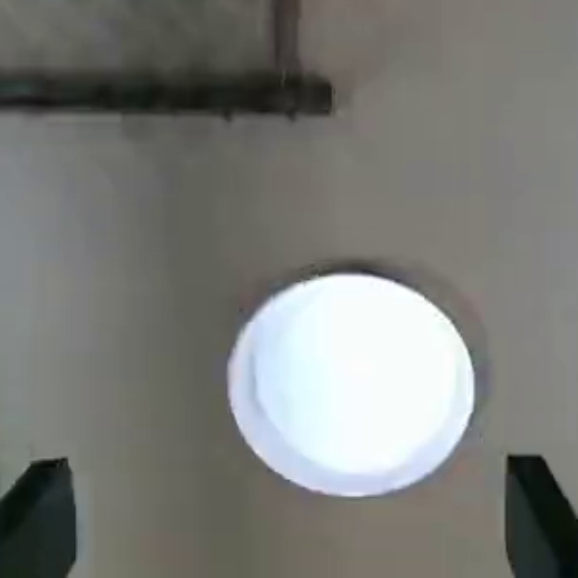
Quick one: is the IKEA plate under 4 inches wide? Answer: No.
What is the depth value of the IKEA plate? Answer: 22.8 inches.
Estimate how far from the lens the dish rack is. Answer: 20.7 inches.
